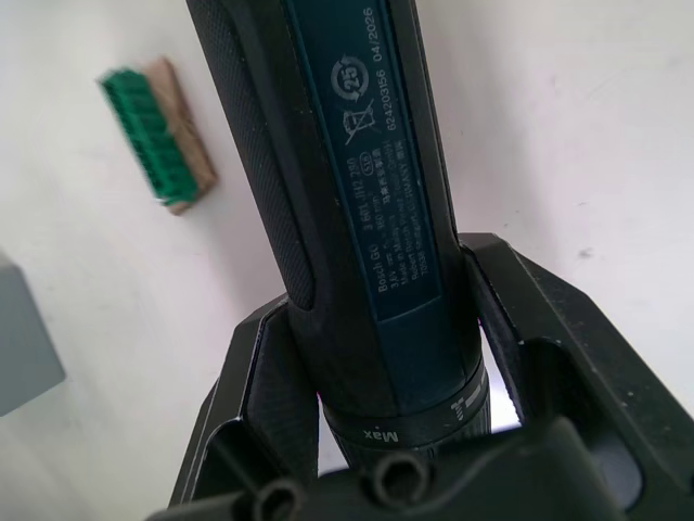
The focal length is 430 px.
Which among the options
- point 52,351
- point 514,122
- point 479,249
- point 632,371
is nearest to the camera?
point 632,371

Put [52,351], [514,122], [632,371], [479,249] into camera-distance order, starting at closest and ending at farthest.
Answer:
[632,371], [479,249], [514,122], [52,351]

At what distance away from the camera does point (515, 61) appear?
10.3 cm

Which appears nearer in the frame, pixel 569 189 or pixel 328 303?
pixel 328 303

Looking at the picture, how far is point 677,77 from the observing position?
0.310 ft

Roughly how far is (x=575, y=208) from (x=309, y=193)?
7.9 centimetres

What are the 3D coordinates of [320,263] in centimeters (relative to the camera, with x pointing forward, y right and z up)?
(6.7, -0.4, -0.1)

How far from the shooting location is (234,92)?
0.062m

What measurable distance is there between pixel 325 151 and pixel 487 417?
66mm

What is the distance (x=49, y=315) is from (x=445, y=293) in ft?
0.691

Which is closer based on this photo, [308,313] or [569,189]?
[308,313]

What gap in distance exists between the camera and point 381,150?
0.206 feet

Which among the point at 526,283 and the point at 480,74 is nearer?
the point at 526,283

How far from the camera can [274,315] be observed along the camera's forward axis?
0.263 ft

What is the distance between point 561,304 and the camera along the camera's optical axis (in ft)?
0.208

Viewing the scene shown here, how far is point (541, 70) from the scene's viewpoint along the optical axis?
0.102 meters

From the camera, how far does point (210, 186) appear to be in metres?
0.144

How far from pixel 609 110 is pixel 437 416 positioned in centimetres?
8.3

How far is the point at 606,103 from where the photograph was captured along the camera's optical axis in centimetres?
10.0

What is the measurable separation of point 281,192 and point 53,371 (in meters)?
0.221

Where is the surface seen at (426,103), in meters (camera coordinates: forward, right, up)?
(0.065, 0.012, 0.024)

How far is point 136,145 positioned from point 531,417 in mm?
140

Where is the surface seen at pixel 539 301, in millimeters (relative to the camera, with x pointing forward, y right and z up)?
(64, 29, -6)
